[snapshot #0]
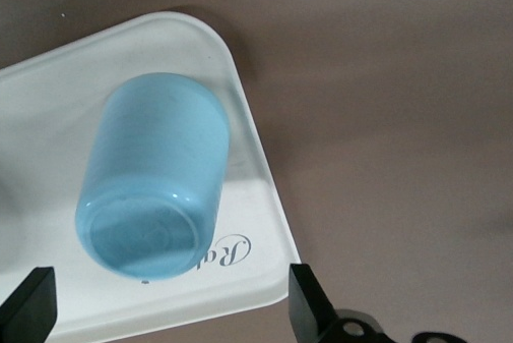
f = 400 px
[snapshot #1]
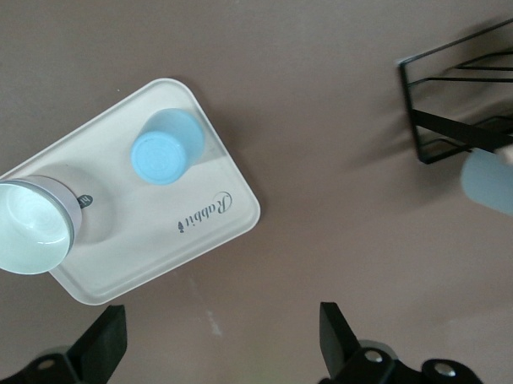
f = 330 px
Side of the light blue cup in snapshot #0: left.
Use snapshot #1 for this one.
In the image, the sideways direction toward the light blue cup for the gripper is left.
